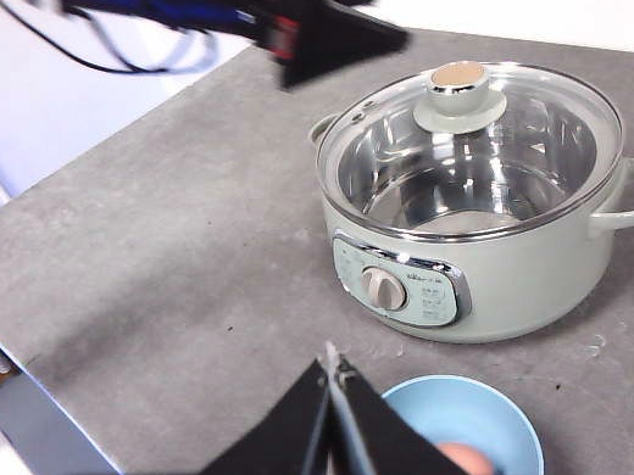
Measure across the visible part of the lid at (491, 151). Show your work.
True size ≈ 23.4 cm
Endpoints: (318, 151), (621, 151)
Size in pixels = 621 - 318 = 303 px
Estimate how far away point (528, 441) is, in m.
0.354
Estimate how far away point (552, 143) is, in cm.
48.5
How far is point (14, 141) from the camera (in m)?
1.418
